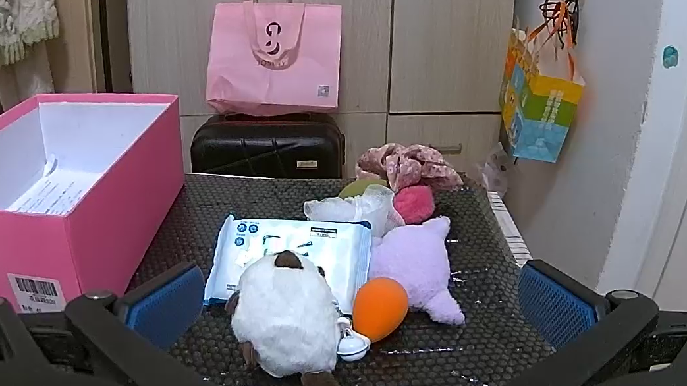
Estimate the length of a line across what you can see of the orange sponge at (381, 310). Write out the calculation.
Real span ≈ 4.0 cm
Edge pixels: (357, 292), (400, 324)
Span in pixels = √((400 − 357)² + (324 − 292)²) = 54 px
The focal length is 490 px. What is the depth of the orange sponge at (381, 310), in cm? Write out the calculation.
Distance = focal length × real span / span in pixels = 490 × 4.0 / 54 = 36.3 cm
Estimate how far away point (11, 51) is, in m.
1.047
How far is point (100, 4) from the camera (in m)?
1.329
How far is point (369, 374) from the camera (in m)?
0.320
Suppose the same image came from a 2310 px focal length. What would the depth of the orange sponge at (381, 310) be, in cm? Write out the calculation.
Distance = focal length × real span / span in pixels = 2310 × 4.0 / 54 = 171.1 cm
